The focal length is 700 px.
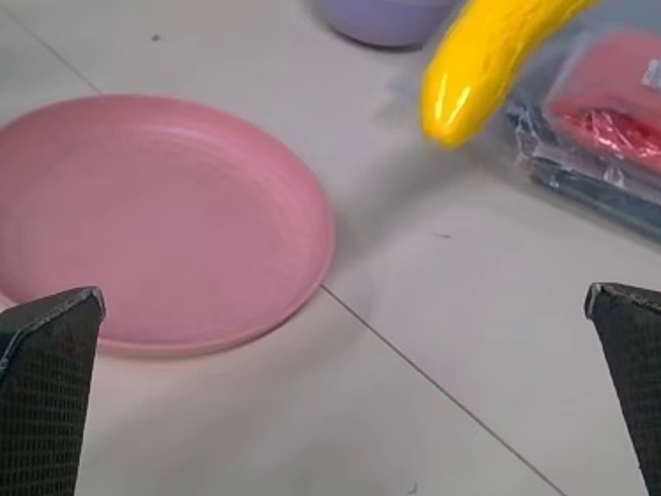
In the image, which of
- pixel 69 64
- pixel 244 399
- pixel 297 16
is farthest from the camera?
pixel 297 16

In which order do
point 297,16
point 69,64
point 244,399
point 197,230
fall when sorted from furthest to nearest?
1. point 297,16
2. point 69,64
3. point 197,230
4. point 244,399

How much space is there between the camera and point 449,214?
47.3 cm

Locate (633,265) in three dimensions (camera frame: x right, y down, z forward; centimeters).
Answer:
(19.6, 1.2, 48.1)

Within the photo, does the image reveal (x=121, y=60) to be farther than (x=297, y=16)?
No

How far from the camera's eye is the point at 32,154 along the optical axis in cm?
38.4

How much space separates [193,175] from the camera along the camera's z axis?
0.42 meters

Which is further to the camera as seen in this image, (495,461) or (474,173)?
(474,173)

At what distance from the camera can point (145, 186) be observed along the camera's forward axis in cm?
40.4

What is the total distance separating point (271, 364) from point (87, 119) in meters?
0.19

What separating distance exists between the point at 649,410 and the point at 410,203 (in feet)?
1.24

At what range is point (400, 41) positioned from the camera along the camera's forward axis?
0.60 m

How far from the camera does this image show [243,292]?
1.196ft

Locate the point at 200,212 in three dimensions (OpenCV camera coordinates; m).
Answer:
(-0.076, -0.021, 0.403)

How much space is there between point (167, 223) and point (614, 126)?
1.005 ft

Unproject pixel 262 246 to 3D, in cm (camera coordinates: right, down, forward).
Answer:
(-3.9, -0.1, 39.5)

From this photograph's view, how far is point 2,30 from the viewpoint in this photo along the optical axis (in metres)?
0.50

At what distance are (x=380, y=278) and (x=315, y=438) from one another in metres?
0.12

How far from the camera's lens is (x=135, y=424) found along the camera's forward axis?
11.46 inches

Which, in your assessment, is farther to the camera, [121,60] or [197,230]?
[121,60]

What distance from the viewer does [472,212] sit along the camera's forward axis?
482 millimetres

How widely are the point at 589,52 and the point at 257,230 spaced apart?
0.34 meters

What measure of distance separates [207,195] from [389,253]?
0.11 meters
